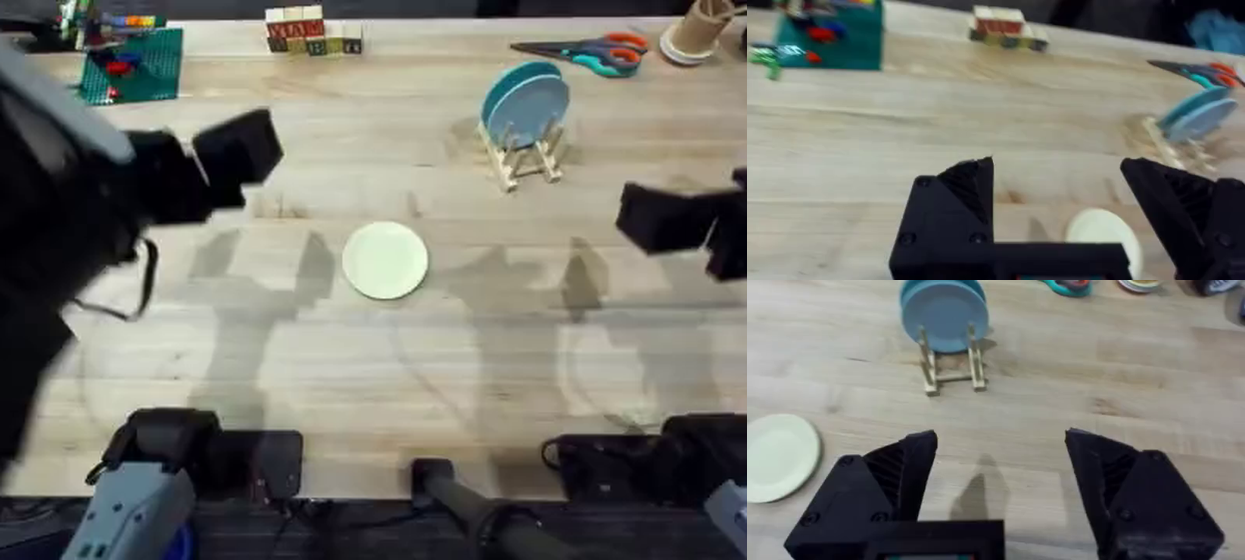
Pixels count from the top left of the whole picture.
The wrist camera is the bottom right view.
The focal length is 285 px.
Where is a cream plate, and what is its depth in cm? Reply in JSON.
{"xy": [778, 458], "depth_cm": 36.4}
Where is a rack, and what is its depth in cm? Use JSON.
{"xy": [951, 368], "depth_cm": 42.6}
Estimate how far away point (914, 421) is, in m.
0.392
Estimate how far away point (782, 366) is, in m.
0.416
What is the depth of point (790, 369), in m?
0.414
